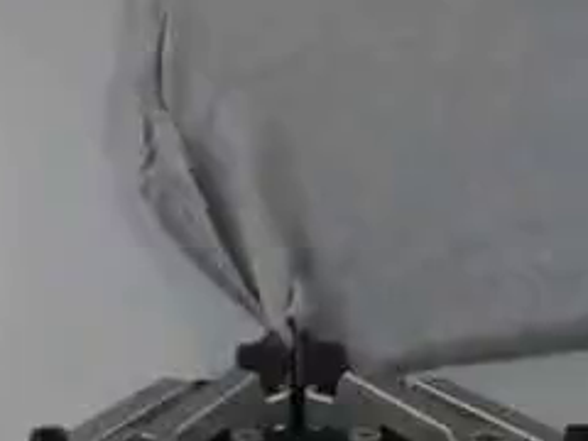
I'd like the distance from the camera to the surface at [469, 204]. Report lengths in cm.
29.4 centimetres
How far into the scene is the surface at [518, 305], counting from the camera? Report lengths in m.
0.253 metres
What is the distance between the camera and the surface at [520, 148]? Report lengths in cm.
32.6 centimetres
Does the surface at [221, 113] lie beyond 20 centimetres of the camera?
Yep
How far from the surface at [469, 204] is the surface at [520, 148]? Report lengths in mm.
48 millimetres
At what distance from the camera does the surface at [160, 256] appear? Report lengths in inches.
10.5 inches
